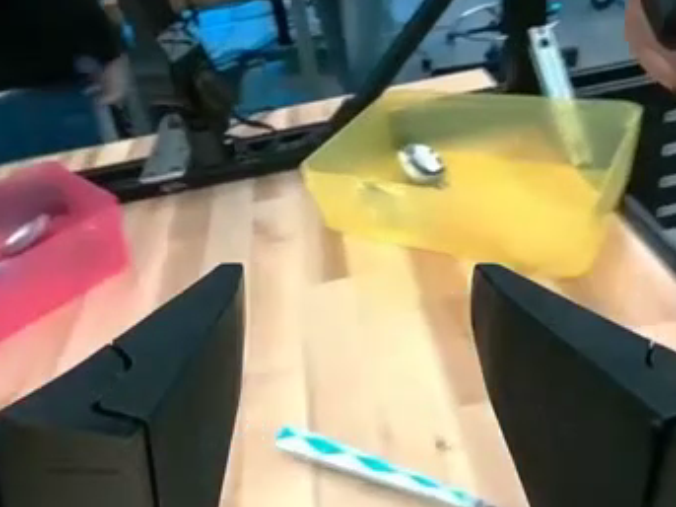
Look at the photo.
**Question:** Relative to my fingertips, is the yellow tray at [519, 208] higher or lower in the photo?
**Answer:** higher

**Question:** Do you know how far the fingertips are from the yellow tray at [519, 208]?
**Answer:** approximately 39.2 centimetres

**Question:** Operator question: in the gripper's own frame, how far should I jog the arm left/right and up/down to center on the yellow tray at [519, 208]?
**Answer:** right 15.0 centimetres, down 12.3 centimetres

